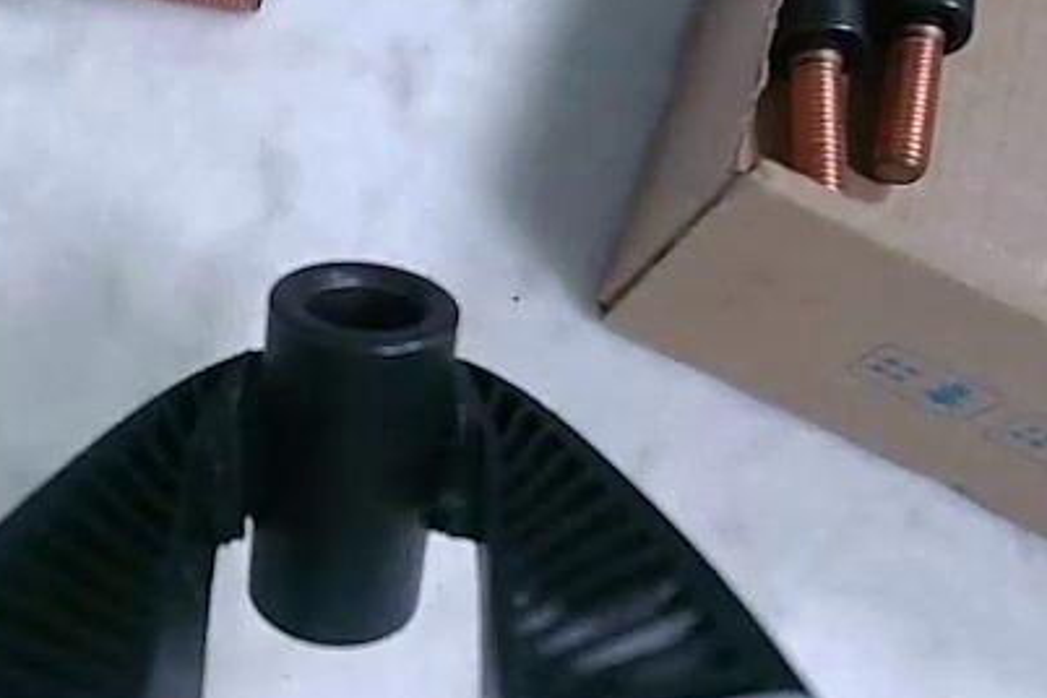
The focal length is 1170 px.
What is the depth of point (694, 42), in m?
0.21
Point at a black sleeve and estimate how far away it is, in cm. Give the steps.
Location: (352, 449)
Edge pixels: (337, 643), (369, 264)
Apparent span = sqrt((369 - 337)^2 + (643 - 264)^2) = 380 px
Physical span: about 4.1 cm
Depth = focal length * physical span / apparent span = 1170 * 4.1 / 380 = 12.6 cm
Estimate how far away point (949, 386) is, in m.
0.16
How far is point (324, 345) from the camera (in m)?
0.11
